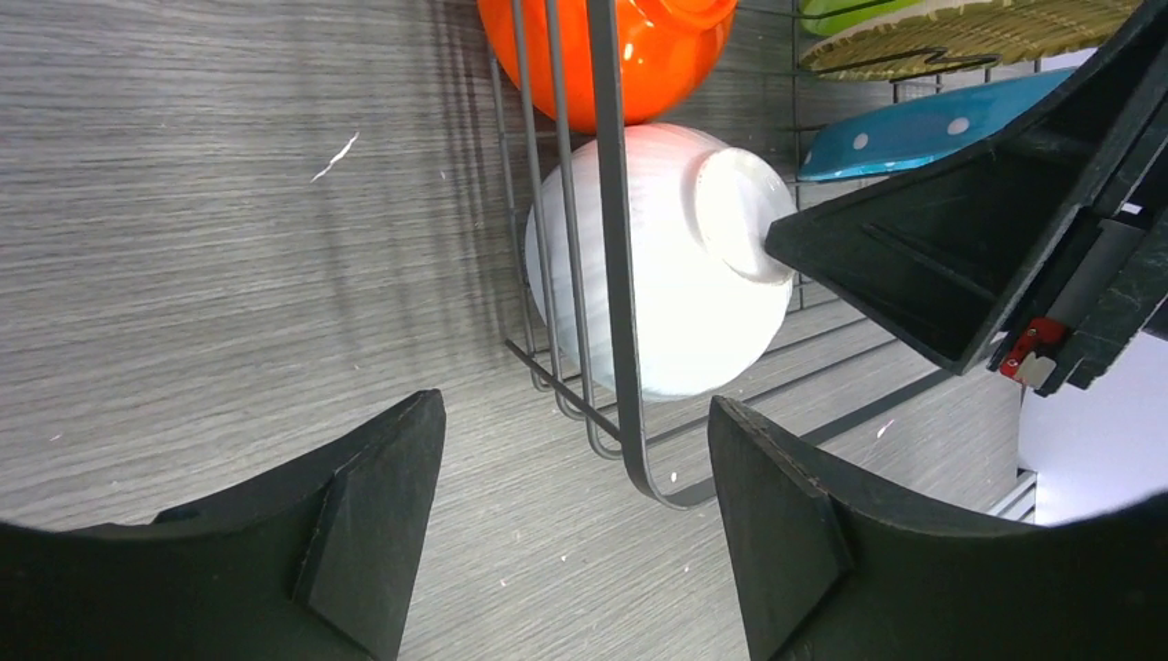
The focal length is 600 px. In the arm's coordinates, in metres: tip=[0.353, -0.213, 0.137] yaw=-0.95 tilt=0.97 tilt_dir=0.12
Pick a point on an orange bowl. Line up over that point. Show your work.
Orange bowl: pixel (671, 30)
Where the gripper would land: (407, 360)
Offset right in the image ~ 0.067 m
Offset up in the image ~ 0.120 m
Image right, in the arm's axes = (cos(yaw), sin(yaw)) = (cos(-0.95), sin(-0.95)) = (0.582, -0.813)
Image up, in the arm's axes = (-sin(yaw), cos(yaw)) = (0.813, 0.582)
Move = offset right * image right + offset up * image up = 0.067 * (0.582, -0.813) + 0.120 * (0.813, 0.582) = (0.137, 0.015) m
Target = tip + move = (0.353, -0.213) + (0.137, 0.015) = (0.490, -0.198) m
Distance to move = sqrt(0.137**2 + 0.015**2) = 0.138 m
Already lined up (within 0.02 m)? 0.138 >= 0.02, so no
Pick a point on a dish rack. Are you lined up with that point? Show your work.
Dish rack: pixel (634, 441)
Where the gripper would land: (407, 360)
Offset right in the image ~ 0.028 m
Offset up in the image ~ -0.015 m
Image right, in the arm's axes = (cos(yaw), sin(yaw)) = (cos(-0.95), sin(-0.95)) = (0.582, -0.813)
Image up, in the arm's axes = (-sin(yaw), cos(yaw)) = (0.813, 0.582)
Move = offset right * image right + offset up * image up = 0.028 * (0.582, -0.813) + (-0.015) * (0.813, 0.582) = (0.004, -0.031) m
Target = tip + move = (0.353, -0.213) + (0.004, -0.031) = (0.357, -0.244) m
Distance to move = sqrt(0.004**2 + (-0.031)**2) = 0.031 m
Lined up (within 0.02 m)? 0.031 >= 0.02, so no
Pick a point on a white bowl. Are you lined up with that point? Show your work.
White bowl: pixel (707, 192)
Where the gripper would land: (407, 360)
Offset right in the image ~ 0.073 m
Offset up in the image ~ 0.063 m
Image right, in the arm's axes = (cos(yaw), sin(yaw)) = (cos(-0.95), sin(-0.95)) = (0.582, -0.813)
Image up, in the arm's axes = (-sin(yaw), cos(yaw)) = (0.813, 0.582)
Move = offset right * image right + offset up * image up = 0.073 * (0.582, -0.813) + 0.063 * (0.813, 0.582) = (0.094, -0.023) m
Target = tip + move = (0.353, -0.213) + (0.094, -0.023) = (0.447, -0.236) m
Distance to move = sqrt(0.094**2 + (-0.023)**2) = 0.097 m
Lined up (within 0.02 m)? 0.097 >= 0.02, so no
